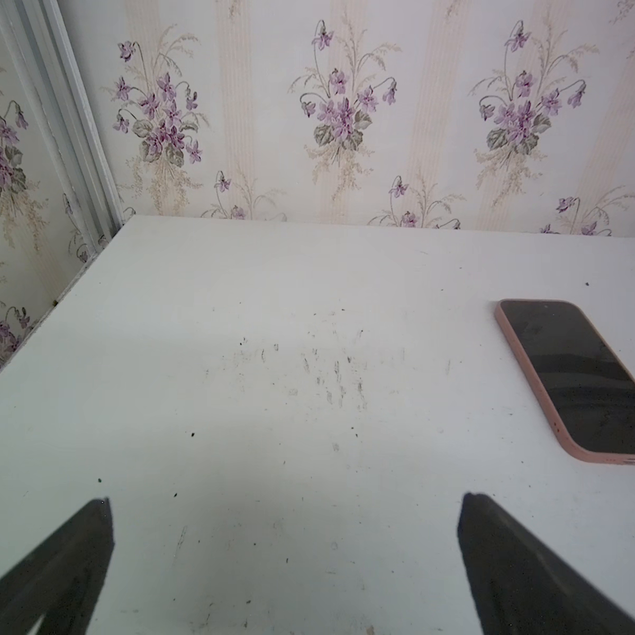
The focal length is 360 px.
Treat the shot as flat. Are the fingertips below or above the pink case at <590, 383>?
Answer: In the shot, the fingertips are below the pink case at <590, 383>.
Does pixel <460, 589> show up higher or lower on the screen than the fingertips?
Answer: In the 2D image, pixel <460, 589> appears lower than the fingertips.
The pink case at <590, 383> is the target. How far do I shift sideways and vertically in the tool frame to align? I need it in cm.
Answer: Move the gripper 23.1 centimetres right and 7.8 centimetres down.
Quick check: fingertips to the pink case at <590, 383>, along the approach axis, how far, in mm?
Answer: Approx. 154 millimetres.
